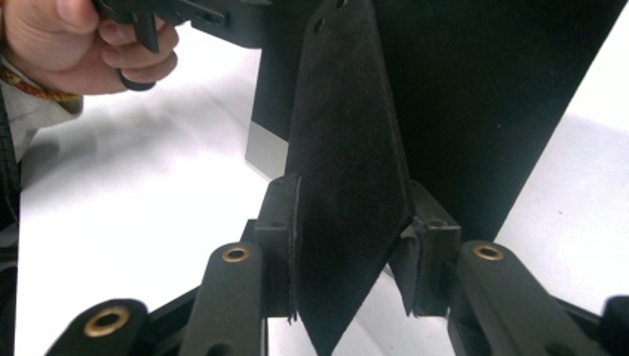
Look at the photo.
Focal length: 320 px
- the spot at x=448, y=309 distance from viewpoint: 2.8 inches
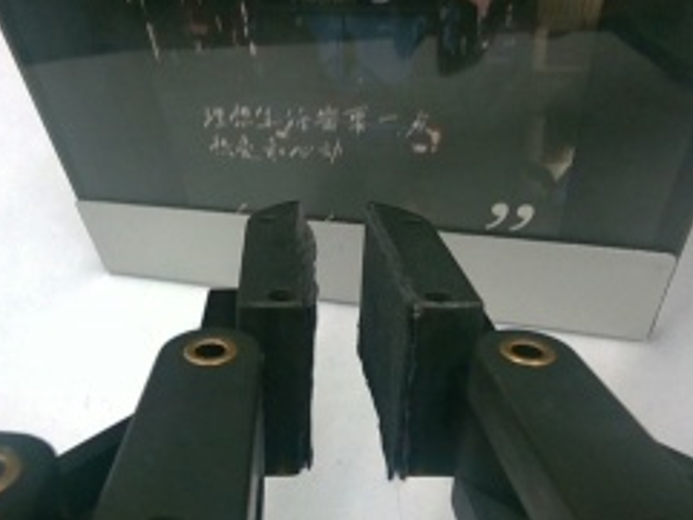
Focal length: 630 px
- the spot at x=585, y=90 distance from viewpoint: 4.5 inches
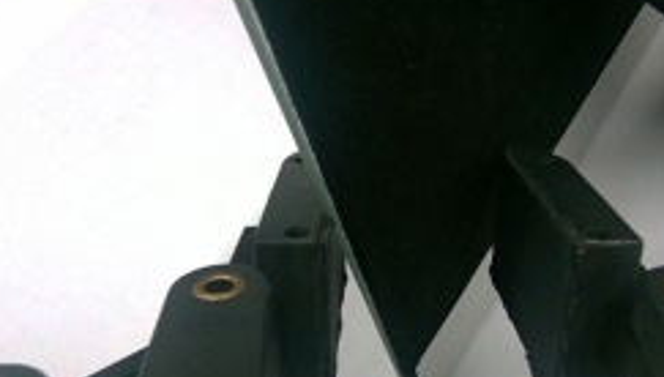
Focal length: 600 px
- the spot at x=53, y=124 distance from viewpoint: 8.6 inches
